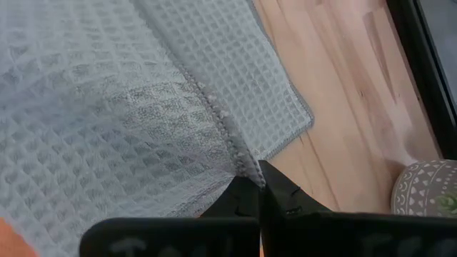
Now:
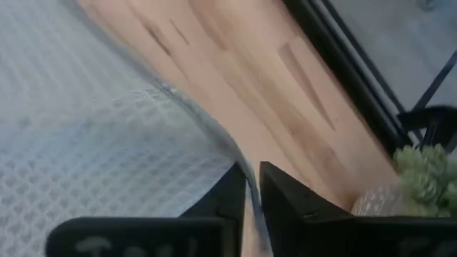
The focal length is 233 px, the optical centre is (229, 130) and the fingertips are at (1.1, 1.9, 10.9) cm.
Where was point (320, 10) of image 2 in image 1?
out of view
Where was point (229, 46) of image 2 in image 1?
[325, 1]
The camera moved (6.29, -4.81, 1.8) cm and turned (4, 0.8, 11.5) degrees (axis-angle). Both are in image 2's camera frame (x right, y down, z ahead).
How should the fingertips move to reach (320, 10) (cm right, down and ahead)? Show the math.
Match in image 1: out of view, so can't triangulate
Depth by eye ≈ 24.5 cm
Right of the camera ≈ 9.7 cm
Down from the camera ≈ -12.8 cm
Offset = (right, down, depth) - fingertips = (9.7, -12.8, 24.5) - (1.1, 1.9, 10.9) = (8.6, -14.7, 13.6) cm
Would closing now pinch that exact spot? no
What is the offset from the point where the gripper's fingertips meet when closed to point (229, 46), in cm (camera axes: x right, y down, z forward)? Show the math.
Match in image 1: (325, 1)
Lens distortion: small
Without the rotation = (325, 1) rotated by (-4, -0.8, -11.5) degrees = (293, 7)
Disparity in x = 293 - 229 = 64 px
Pixels from centre = 293 - 229 = 64 px
Depth = (focal length * move right - pixels from centre * move ahead) / disparity = (233 * 6.29 - 64 * 1.8) / 64 = (1465.57 - 115.2) / 64 = 1350.37 / 64 = 21.1 cm
Right of the camera = (x - centre x) * depth / focal length = (229 - 229) * 21.1 / 233 = 0.0 cm
Down from the camera = (y - centre y) * depth / focal length = (46 - 130) * 21.1 / 233 = -7.6 cm
Offset = (right, down, depth) - fingertips = (0.0, -7.6, 21.1) - (1.1, 1.9, 10.9) = (-1.1, -9.5, 10.2) cm
Would closing now pinch that exact spot? no
